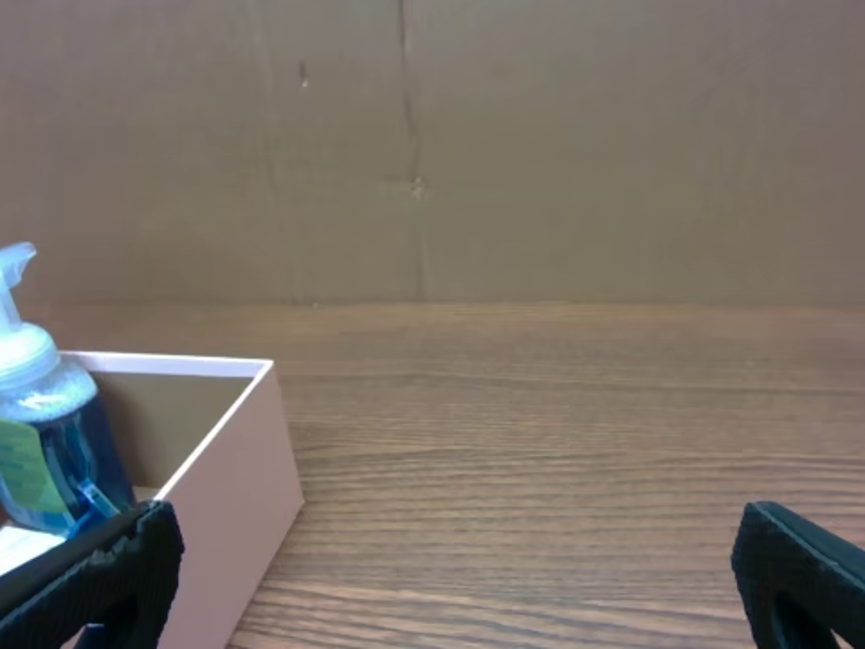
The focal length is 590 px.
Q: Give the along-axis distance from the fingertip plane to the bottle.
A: 7.1 inches
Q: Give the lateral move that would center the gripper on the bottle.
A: 8.6 inches left
